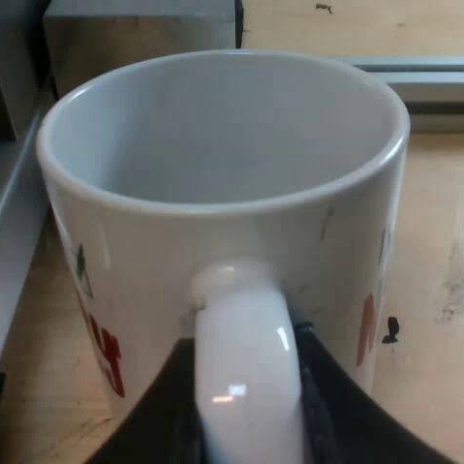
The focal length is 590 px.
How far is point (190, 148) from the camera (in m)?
0.170
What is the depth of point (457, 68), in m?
0.306
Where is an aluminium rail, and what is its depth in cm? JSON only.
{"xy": [459, 81], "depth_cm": 29.3}
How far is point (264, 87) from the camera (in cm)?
16.1
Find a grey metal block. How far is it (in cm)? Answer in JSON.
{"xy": [139, 28], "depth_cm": 23.6}
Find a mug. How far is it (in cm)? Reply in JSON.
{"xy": [227, 164], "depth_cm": 17.4}
